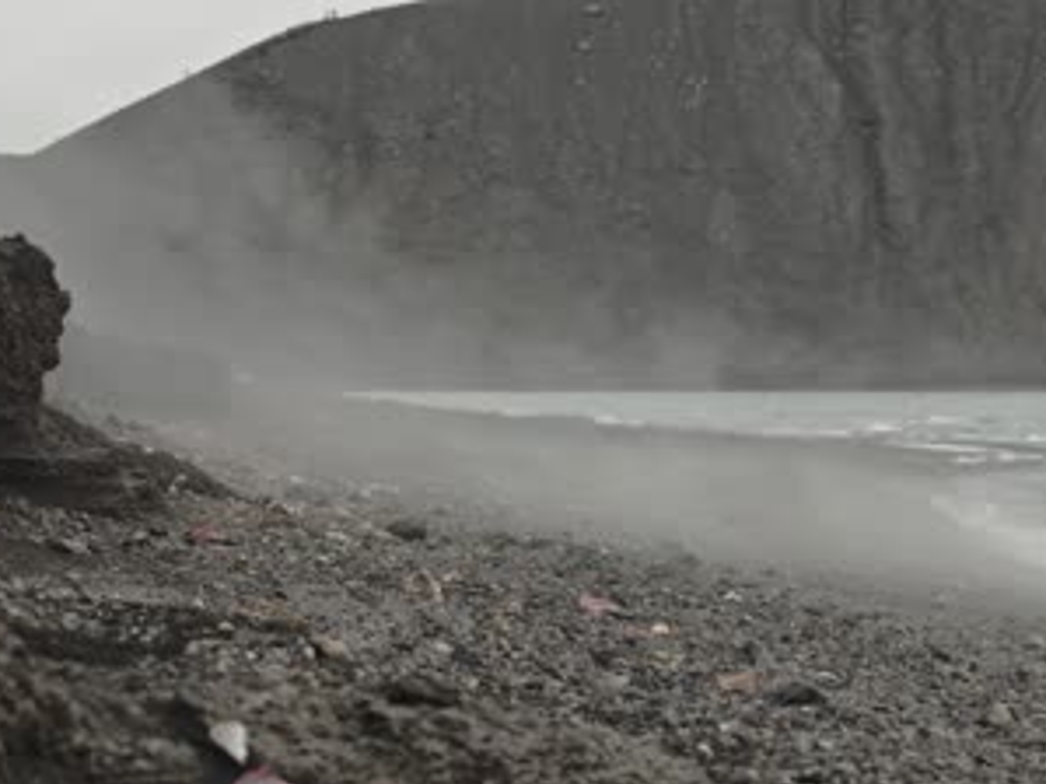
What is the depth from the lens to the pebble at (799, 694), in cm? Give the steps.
Opposite edges: (769, 694), (826, 693)
Physical size across the line of sight ≈ 26.0 cm
Size in pixels = sqrt((826 - 769)^2 + (694 - 693)^2) = 57 px
Focal length ≈ 1710 px
Depth = focal length * physical size / size in pixels = 1710 * 26.0 / 57 = 780.0 cm
